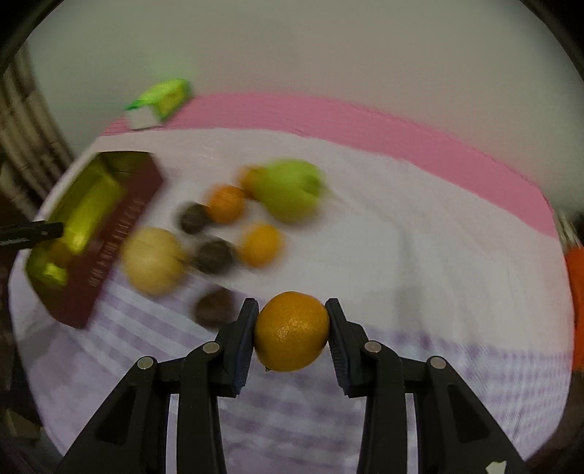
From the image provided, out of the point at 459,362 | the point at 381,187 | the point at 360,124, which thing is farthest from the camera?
the point at 360,124

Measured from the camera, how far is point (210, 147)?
1.001 feet

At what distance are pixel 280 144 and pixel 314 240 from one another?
16.6cm

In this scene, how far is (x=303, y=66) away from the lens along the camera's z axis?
31.5 centimetres

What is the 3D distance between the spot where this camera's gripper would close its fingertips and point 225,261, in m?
0.088

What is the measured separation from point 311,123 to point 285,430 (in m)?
0.402

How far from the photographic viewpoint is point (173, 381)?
0.201 ft

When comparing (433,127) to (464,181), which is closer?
(464,181)

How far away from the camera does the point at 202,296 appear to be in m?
0.170

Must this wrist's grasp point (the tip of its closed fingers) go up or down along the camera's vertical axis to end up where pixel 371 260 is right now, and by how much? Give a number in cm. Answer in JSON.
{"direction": "up", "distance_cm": 2.3}

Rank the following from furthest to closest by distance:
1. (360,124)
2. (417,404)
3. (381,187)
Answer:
(360,124), (381,187), (417,404)

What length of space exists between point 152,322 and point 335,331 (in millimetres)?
181

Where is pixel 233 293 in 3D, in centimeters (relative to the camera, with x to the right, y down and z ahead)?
(-5.1, 4.2, 19.5)

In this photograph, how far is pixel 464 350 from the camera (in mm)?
155

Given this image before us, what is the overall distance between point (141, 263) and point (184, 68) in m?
0.459

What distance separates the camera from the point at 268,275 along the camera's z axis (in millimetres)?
203

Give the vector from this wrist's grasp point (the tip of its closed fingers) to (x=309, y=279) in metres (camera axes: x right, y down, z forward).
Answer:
(0.016, -0.007, 0.072)

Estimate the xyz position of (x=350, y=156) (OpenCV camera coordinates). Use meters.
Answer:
(0.084, -0.125, 0.286)

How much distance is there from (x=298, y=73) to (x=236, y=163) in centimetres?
23.6

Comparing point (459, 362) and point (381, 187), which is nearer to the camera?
point (459, 362)

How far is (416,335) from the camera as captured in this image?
0.167 metres

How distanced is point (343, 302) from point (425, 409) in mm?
140

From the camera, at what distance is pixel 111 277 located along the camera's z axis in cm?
20.3

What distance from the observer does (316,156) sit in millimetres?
285

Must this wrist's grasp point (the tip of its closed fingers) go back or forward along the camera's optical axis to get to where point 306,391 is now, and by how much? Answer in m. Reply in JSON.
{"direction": "forward", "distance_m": 0.024}

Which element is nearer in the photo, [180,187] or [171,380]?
[171,380]

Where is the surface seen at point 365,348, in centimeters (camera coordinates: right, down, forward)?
(2.8, 3.8, 7.5)
